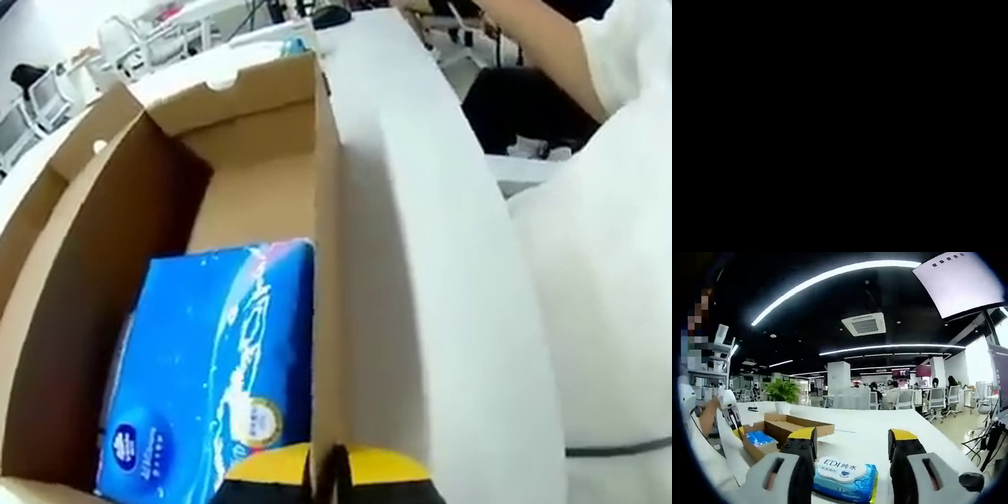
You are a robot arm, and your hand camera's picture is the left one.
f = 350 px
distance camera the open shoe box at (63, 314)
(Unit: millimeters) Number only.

161

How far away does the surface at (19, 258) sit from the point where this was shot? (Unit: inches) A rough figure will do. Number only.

9

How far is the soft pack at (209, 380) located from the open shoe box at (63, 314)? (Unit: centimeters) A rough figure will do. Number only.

12

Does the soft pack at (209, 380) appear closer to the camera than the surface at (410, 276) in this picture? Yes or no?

yes

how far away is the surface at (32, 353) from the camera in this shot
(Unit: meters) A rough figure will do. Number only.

0.13

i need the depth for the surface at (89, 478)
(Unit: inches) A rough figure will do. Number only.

6

